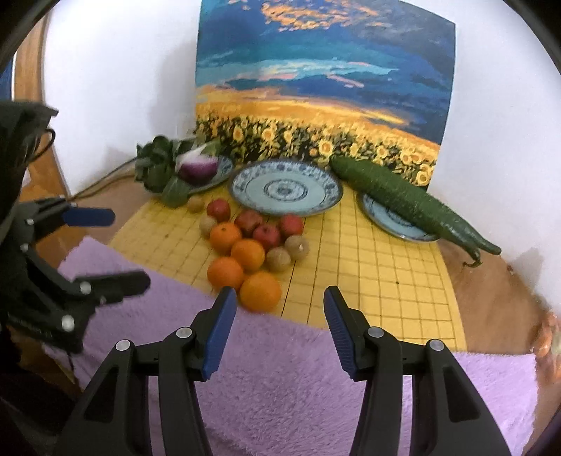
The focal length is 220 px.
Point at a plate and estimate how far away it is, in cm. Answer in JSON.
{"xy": [271, 187], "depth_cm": 33.9}
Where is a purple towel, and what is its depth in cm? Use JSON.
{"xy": [279, 395], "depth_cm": 12.5}
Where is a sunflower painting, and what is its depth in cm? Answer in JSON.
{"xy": [301, 79], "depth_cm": 30.4}
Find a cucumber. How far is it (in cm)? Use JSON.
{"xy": [421, 209], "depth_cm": 25.2}
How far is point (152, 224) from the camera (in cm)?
27.0
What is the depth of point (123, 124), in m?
0.349
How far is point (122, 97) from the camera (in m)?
0.305
